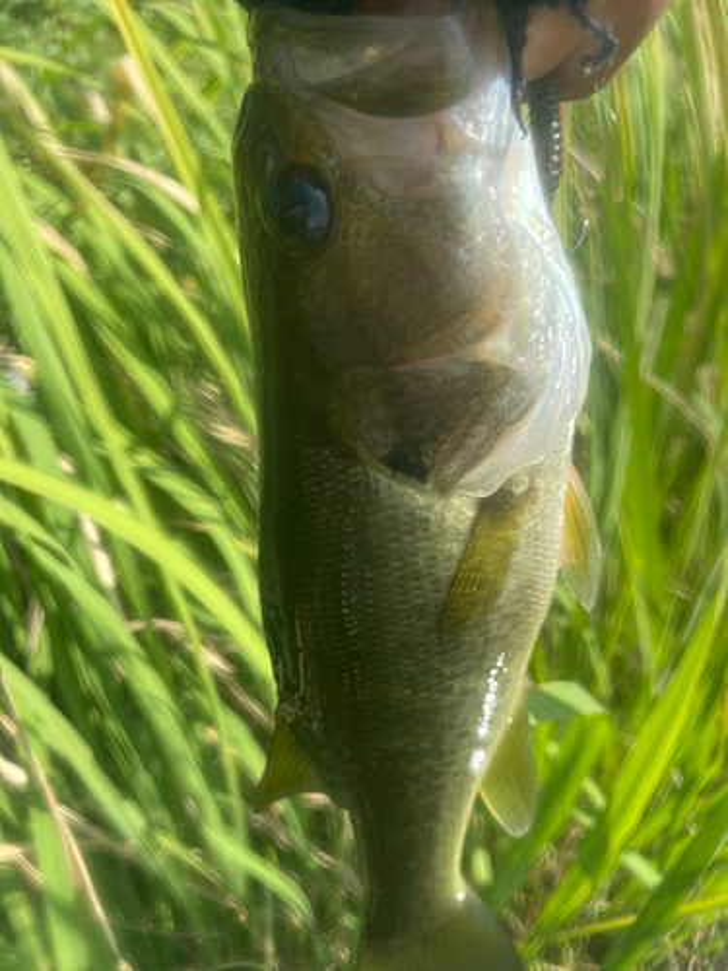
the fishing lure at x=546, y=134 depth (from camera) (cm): 26
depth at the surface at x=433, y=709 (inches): 11
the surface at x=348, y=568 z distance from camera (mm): 264
